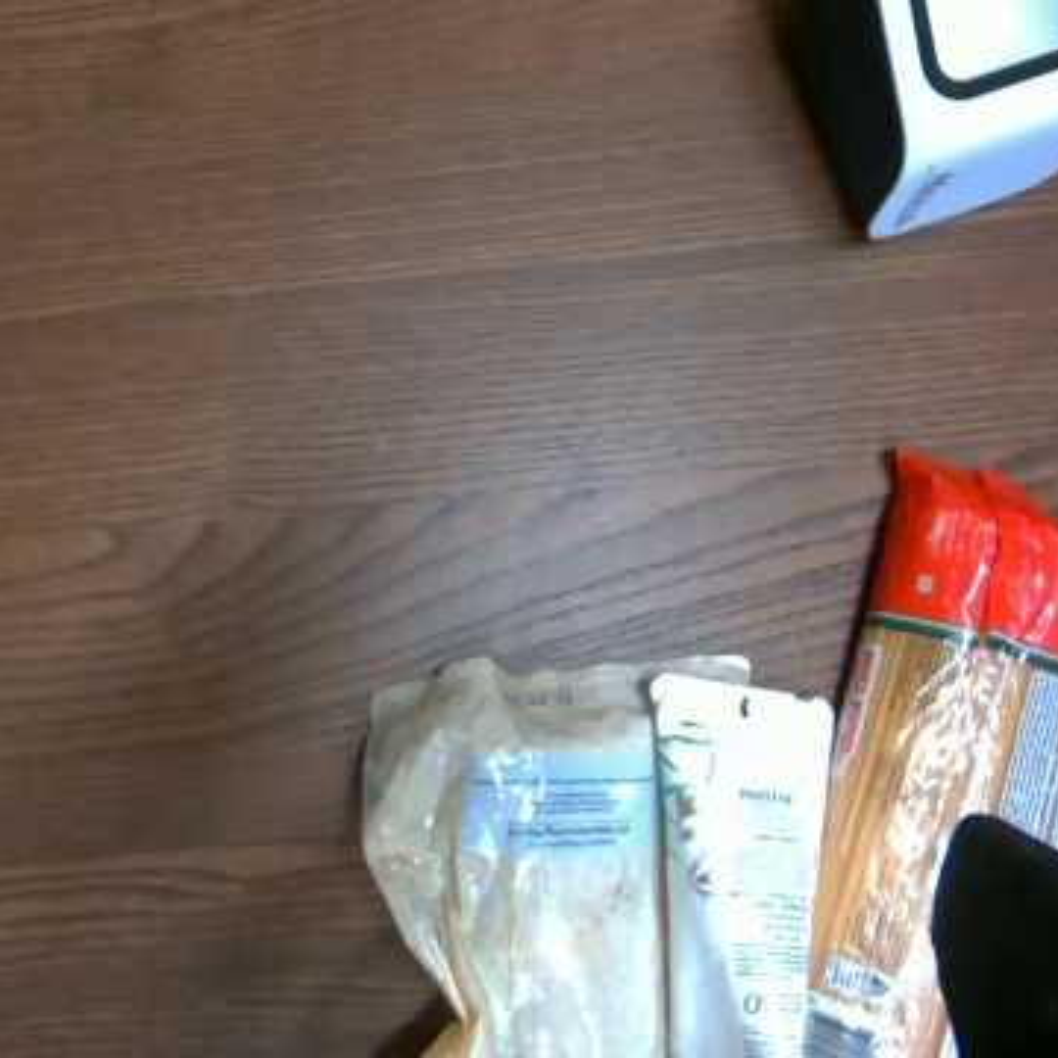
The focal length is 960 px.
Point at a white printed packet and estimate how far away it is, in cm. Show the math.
Pixel: (745, 736)
Edges: (668, 866), (815, 866)
Apparent size = 815 - 668 = 147 px
True size ≈ 5.1 cm
Depth = focal length × true size / apparent size = 960 × 5.1 / 147 = 33.3 cm
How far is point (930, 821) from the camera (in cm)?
32.5
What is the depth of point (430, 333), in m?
0.379
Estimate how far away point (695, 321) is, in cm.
38.0
